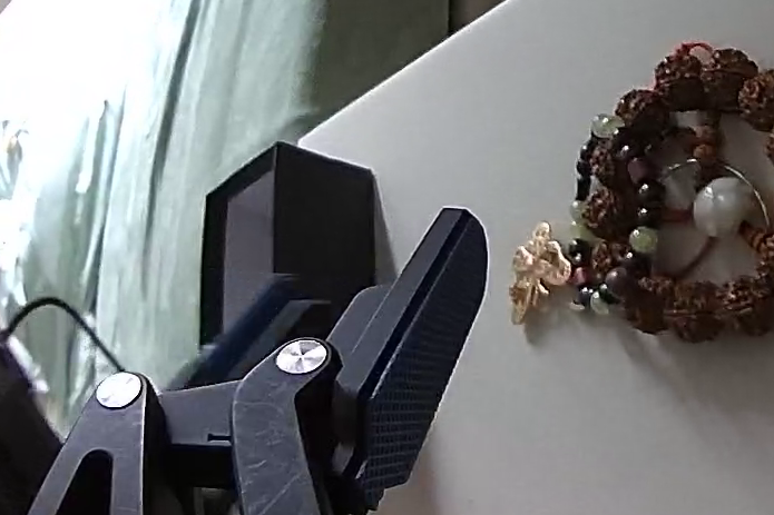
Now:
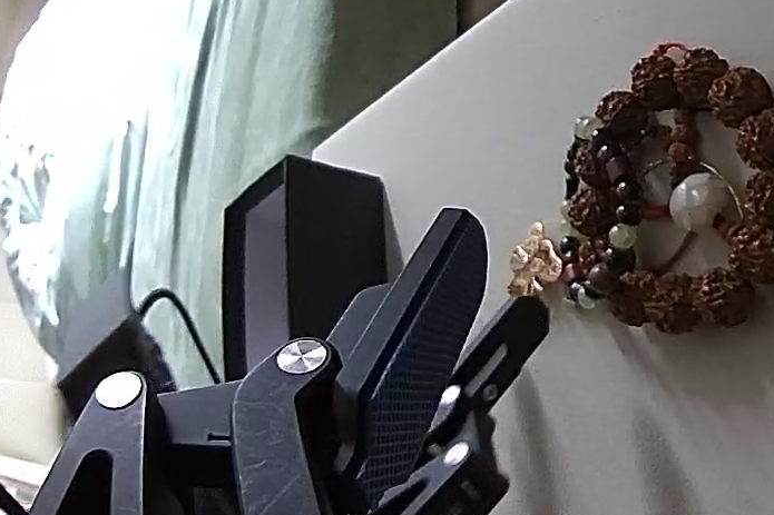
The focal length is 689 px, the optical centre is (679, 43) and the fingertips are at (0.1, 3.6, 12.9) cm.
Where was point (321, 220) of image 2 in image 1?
[310, 211]
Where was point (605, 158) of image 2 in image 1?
[626, 158]
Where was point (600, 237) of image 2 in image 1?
[618, 240]
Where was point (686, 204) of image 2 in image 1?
[712, 208]
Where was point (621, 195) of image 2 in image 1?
[644, 197]
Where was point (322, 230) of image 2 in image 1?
[310, 222]
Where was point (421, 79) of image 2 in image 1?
[418, 72]
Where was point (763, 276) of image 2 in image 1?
out of view
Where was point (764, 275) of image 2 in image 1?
out of view
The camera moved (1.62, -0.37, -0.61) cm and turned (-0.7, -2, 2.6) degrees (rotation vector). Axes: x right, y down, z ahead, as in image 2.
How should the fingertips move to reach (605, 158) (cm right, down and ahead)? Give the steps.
Match in image 1: (626, 158)
Lens distortion: small
Corrected for the turn = (626, 158) rotated by (0.7, 2, -2.6) degrees = (655, 151)
Disparity in x = 655 − 605 = 50 px
Pixels from centre = 655 − 679 = -24 px
Depth = (focal length × move right − pixels from centre × move ahead) / disparity = (689 × 1.62 − (-24) × (-0.61)) / 50 = (1116.18 − 14.64) / 50 = 1101.54 / 50 = 22.0 cm
Right of the camera = (x − centre x) × depth / focal length = (605 − 679) × 22.0 / 689 = -2.4 cm
Down from the camera = (y − centre y) × depth / focal length = (158 − 43) × 22.0 / 689 = 3.7 cm
Offset = (right, down, depth) − fingertips = (-2.4, 3.7, 22.0) − (0.1, 3.6, 12.9) = (-2.5, 0.1, 9.1) cm
Between the fingers? no
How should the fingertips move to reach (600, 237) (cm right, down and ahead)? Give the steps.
Match in image 1: (618, 240)
Lens distortion: small
Corrected for the turn = (618, 240) rotated by (0.7, 2, -2.6) degrees = (651, 232)
Disparity in x = 651 − 600 = 51 px
Pixels from centre = 651 − 679 = -28 px
Depth = (focal length × move right − pixels from centre × move ahead) / disparity = (689 × 1.62 − (-28) × (-0.61)) / 51 = (1116.18 − 17.08) / 51 = 1099.1 / 51 = 21.6 cm
Right of the camera ≈ -2.5 cm
Down from the camera ≈ 6.3 cm
Offset = (right, down, depth) − fingertips = (-2.5, 6.3, 21.6) − (0.1, 3.6, 12.9) = (-2.6, 2.7, 8.7) cm
Between the fingers? no
